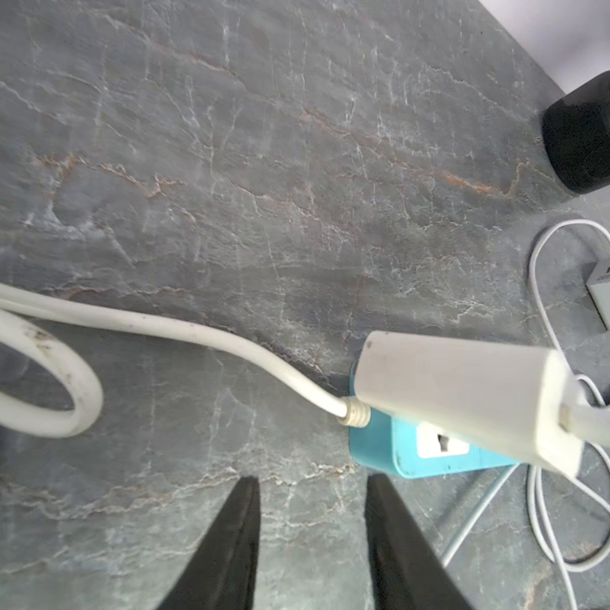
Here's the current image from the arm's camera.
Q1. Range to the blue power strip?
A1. approximately 5.9 inches

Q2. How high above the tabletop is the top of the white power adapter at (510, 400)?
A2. approximately 3.7 inches

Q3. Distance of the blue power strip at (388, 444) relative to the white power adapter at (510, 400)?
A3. approximately 2.4 inches

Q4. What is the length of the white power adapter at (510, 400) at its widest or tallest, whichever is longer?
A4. approximately 2.8 inches

